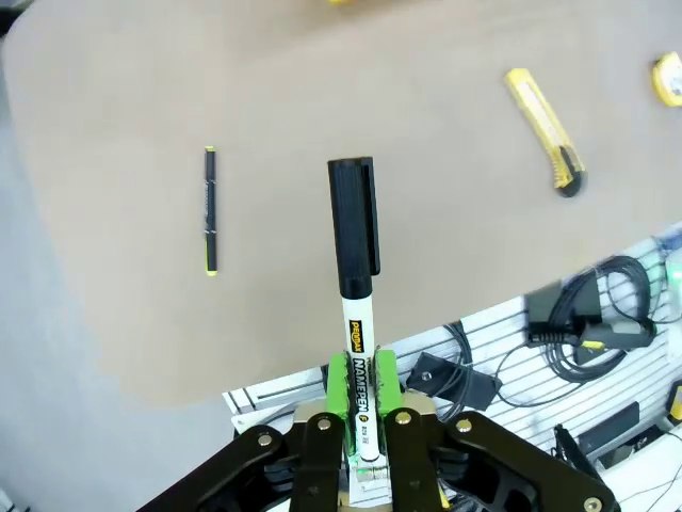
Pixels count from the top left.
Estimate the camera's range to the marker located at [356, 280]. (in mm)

about 130 mm

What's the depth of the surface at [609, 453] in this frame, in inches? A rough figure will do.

about 24 in

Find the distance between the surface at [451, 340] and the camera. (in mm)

about 552 mm

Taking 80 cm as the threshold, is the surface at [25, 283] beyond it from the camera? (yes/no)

yes

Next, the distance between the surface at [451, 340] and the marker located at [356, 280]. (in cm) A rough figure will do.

about 47 cm

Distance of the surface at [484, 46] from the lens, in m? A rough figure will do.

about 0.33 m

